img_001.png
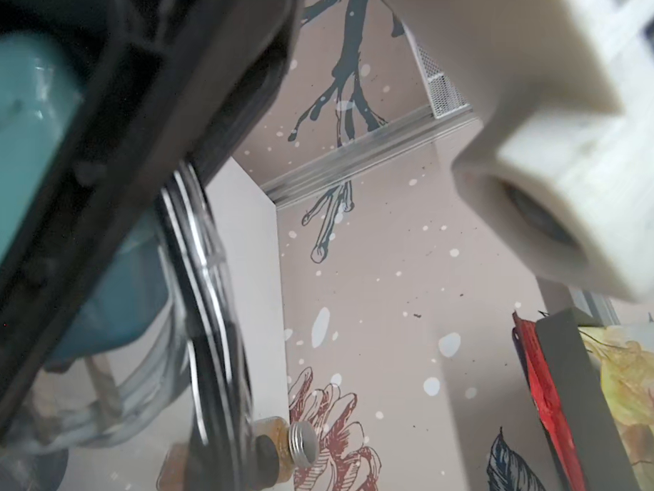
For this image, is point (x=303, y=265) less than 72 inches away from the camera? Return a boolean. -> true
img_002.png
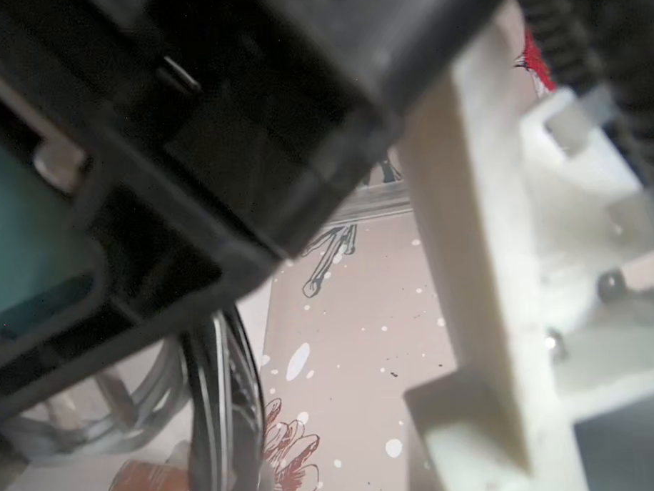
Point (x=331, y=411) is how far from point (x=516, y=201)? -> Best guess: 27.6 inches.
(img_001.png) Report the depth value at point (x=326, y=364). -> The depth is 29.7 inches.
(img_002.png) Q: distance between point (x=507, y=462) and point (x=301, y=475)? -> That's roughly 26.5 inches.
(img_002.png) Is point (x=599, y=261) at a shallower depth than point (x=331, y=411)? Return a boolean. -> true
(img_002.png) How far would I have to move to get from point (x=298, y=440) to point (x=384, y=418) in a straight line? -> That's roughly 5.2 inches.
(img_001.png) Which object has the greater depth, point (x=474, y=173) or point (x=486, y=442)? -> point (x=486, y=442)
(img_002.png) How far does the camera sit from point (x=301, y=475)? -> Around 26.8 inches.
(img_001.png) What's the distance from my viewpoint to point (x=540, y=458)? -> Point (x=540, y=458) sits about 23.4 inches away.
